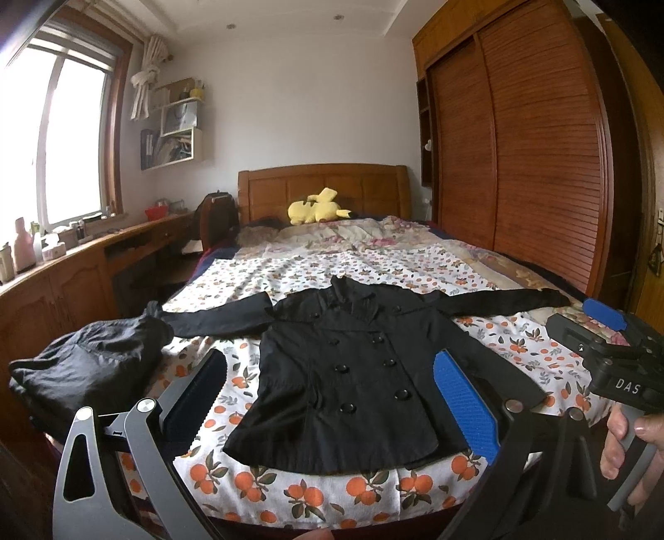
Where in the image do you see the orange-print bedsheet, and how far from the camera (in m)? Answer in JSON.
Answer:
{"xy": [332, 490], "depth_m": 0.234}

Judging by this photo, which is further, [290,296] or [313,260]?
[313,260]

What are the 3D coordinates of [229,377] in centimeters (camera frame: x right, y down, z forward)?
(-20.8, 20.2, 46.8)

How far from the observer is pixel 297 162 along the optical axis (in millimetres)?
2065

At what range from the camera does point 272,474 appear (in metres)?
0.248

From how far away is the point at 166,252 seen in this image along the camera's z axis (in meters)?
1.589

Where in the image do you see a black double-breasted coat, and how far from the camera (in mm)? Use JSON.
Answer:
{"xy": [345, 374], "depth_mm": 461}

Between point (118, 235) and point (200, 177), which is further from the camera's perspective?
point (200, 177)

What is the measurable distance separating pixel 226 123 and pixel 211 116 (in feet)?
0.585

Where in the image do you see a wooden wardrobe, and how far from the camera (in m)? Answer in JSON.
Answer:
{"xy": [519, 166], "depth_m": 0.891}

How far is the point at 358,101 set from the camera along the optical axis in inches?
75.08

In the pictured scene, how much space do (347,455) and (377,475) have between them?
0.050m

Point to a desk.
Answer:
(62, 270)

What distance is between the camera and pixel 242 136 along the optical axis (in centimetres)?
192.3

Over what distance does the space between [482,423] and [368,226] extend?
1810 mm

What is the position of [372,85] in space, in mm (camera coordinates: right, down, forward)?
(392, -1798, 1852)

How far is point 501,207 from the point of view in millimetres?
1093

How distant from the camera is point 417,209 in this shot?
2.290m

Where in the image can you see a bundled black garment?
(96,362)

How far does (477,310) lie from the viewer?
630mm

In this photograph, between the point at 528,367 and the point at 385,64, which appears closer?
the point at 528,367

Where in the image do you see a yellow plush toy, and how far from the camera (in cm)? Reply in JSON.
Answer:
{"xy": [318, 206], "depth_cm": 193.2}
